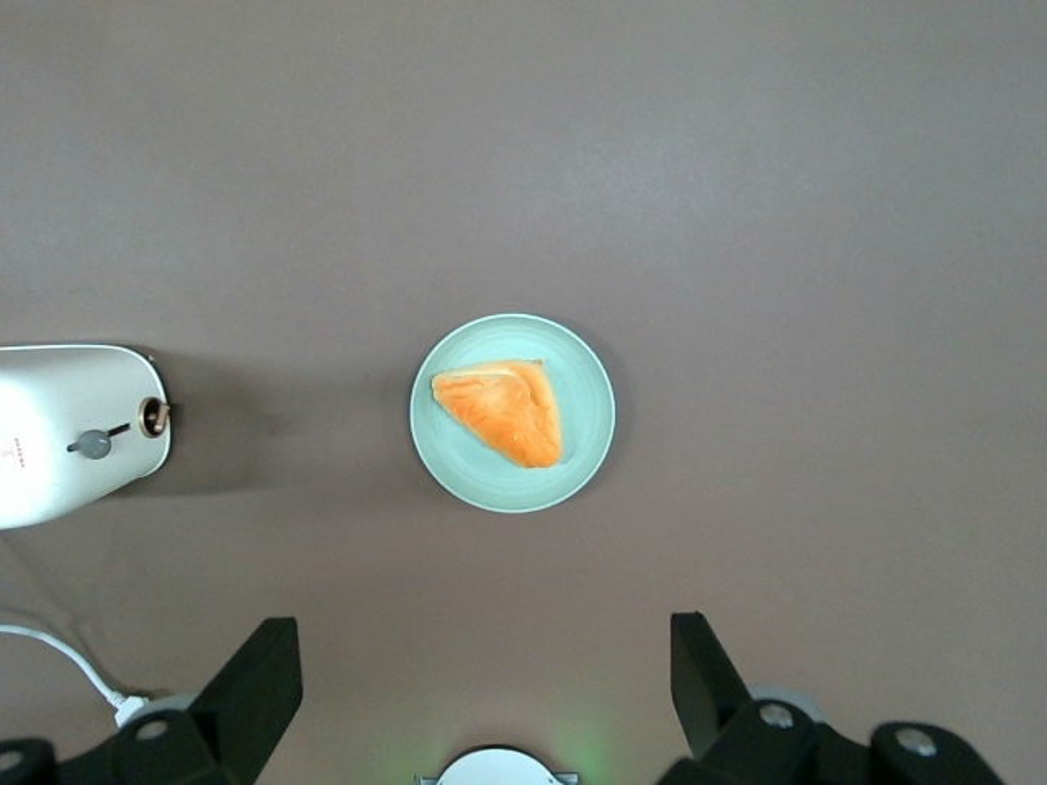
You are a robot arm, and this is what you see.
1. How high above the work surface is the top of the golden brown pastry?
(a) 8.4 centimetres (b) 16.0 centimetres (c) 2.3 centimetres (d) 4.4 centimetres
d
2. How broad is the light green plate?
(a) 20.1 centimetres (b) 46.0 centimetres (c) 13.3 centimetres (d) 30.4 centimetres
a
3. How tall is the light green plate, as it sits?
1.6 centimetres.
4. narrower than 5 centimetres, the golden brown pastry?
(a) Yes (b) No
b
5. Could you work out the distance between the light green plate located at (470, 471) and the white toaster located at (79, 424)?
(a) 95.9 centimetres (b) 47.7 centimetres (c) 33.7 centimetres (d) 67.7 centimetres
c
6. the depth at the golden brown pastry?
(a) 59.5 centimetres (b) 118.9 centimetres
a
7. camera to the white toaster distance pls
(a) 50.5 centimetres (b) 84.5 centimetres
a
